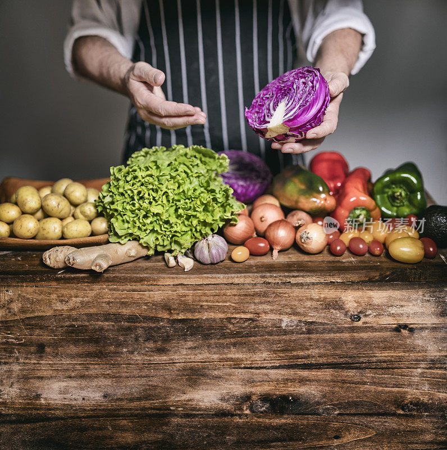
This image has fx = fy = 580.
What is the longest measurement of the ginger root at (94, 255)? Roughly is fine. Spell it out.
one hundred seventy-four millimetres
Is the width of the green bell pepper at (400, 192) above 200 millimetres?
no
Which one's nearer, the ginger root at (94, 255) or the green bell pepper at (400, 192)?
the ginger root
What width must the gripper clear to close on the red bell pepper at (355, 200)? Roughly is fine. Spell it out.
seventy-eight millimetres
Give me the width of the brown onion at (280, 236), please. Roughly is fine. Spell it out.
fifty-one millimetres
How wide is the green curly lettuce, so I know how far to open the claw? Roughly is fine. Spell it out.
two hundred twenty-four millimetres
